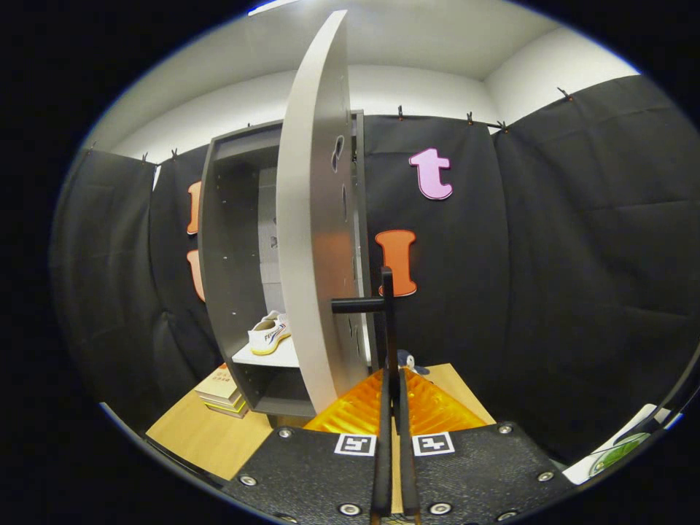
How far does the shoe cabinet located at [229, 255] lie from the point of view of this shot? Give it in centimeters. 57.3 cm
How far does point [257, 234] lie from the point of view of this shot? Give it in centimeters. 75.3 cm
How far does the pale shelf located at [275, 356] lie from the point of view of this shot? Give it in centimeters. 50.8 cm
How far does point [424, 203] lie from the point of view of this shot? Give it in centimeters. 88.7 cm
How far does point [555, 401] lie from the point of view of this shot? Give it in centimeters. 53.2 cm
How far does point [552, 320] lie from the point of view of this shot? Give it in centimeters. 64.7 cm
